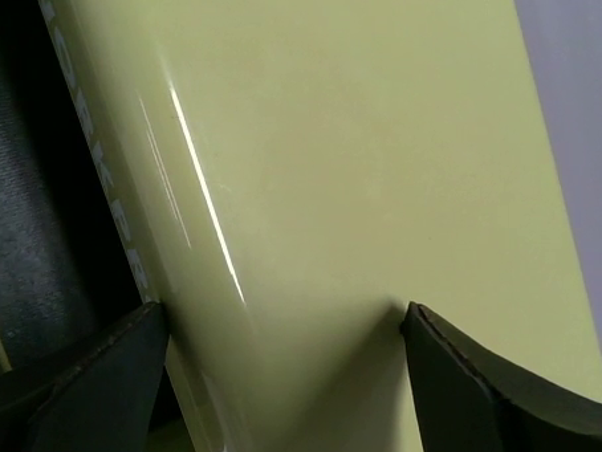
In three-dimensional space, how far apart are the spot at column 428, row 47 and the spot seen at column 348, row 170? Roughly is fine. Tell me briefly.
Estimated: 5 cm.
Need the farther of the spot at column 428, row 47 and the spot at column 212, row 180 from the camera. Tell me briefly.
The spot at column 428, row 47 is further.
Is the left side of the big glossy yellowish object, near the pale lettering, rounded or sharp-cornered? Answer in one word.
Rounded
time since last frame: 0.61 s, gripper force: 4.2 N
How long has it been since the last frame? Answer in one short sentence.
It has been 0.61 s since the last frame.
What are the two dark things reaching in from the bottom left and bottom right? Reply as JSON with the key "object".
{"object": "gripper fingers"}
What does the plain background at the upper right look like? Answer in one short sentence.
It is a smooth, pale greyish-purple surface.
